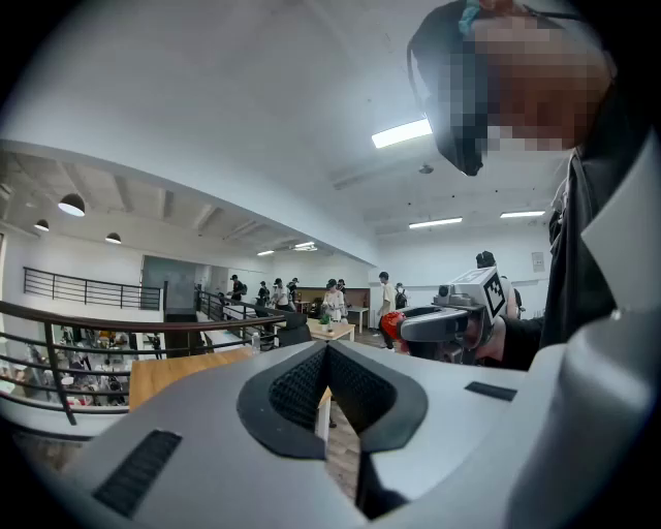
point-to-point distance the spot at pixel (419, 241)–the spot at pixel (433, 156) (feet):
8
estimated 3D distance, the spot at pixel (210, 308) to the spot at pixel (444, 238) (feet):
21
range the spot at pixel (350, 123) to the spot at pixel (338, 196) (feet):
4
sensor-to-spot at pixel (444, 238) distance (feet):
11
depth difference (the spot at pixel (338, 196) farther than the spot at pixel (350, 123)) (feet):
4
camera depth of the spot at pixel (433, 156) (feet):
6
sensor-to-spot at pixel (419, 241) distance (feet):
12
the spot at pixel (210, 308) z distance from camera (feet):
12
